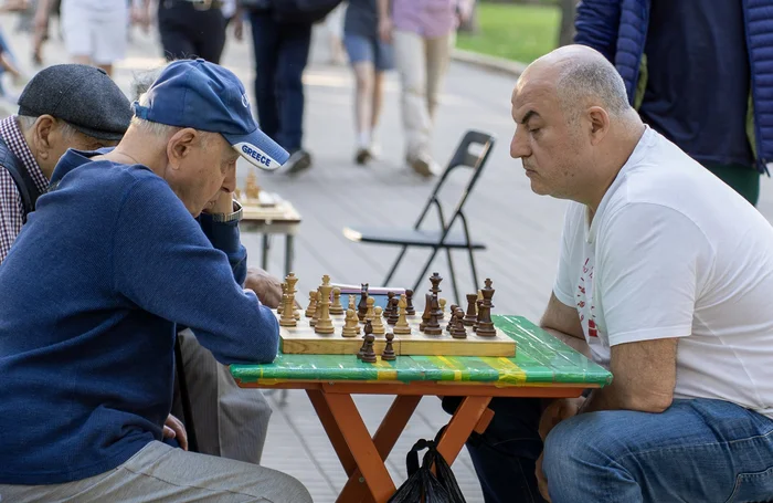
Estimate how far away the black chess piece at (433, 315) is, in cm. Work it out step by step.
Opposite edges: (434, 296), (426, 334)
Actual size ~ 9.0 cm
Size in pixels = sqrt((434 - 426)**2 + (334 - 296)**2) = 39 px
Focal length ~ 2400 px
Distance from the camera = focal length * actual size / size in pixels = 2400 * 9.0 / 39 = 553.8 cm
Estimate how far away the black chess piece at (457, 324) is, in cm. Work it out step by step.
Opposite edges: (457, 306), (461, 338)
Actual size ~ 7.5 cm
Size in pixels = sqrt((461 - 457)**2 + (338 - 306)**2) = 32 px
Distance from the camera = focal length * actual size / size in pixels = 2400 * 7.5 / 32 = 562.5 cm
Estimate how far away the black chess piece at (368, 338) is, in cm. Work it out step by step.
Opposite edges: (366, 319), (366, 362)
Actual size ~ 9.4 cm
Size in pixels = 362 - 319 = 43 px
Distance from the camera = focal length * actual size / size in pixels = 2400 * 9.4 / 43 = 524.7 cm
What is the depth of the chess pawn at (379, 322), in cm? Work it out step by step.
Opposite edges: (376, 306), (379, 335)
Actual size ~ 6.8 cm
Size in pixels = sqrt((379 - 376)**2 + (335 - 306)**2) = 29 px
Distance from the camera = focal length * actual size / size in pixels = 2400 * 6.8 / 29 = 562.8 cm
